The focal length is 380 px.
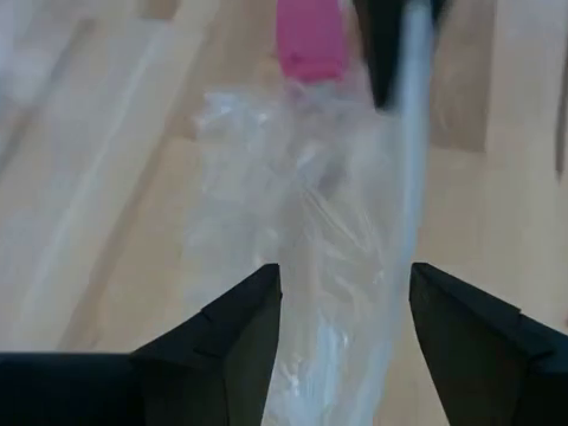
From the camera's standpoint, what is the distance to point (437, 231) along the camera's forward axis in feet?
0.782

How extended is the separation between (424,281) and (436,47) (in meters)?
0.266

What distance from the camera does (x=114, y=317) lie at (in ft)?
0.798

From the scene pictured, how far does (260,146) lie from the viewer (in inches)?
10.97

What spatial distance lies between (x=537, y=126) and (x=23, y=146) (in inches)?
15.11

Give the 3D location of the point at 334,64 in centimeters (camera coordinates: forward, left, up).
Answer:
(25.4, -3.4, 9.9)

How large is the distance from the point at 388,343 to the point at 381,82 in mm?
156

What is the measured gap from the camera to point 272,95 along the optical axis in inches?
11.63

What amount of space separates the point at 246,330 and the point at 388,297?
17.5 centimetres

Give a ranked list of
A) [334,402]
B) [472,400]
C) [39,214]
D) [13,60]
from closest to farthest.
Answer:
[472,400], [334,402], [39,214], [13,60]

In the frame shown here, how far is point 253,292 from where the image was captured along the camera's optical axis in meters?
0.083

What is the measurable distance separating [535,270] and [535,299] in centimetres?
1.8

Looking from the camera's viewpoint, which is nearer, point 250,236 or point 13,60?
point 250,236

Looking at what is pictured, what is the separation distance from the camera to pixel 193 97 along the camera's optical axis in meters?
0.304

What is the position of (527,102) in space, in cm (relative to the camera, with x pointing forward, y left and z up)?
(26.6, -17.5, 7.9)

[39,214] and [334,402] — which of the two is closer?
[334,402]

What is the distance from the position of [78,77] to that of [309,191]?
224 millimetres

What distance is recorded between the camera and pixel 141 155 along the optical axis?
28.8 centimetres

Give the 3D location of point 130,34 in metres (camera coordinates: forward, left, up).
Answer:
(0.340, 0.134, 0.156)

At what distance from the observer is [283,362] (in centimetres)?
22.1

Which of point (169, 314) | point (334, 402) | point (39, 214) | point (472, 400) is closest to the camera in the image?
point (472, 400)

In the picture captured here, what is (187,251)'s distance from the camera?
254mm

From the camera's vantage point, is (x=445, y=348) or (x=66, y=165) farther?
(x=66, y=165)
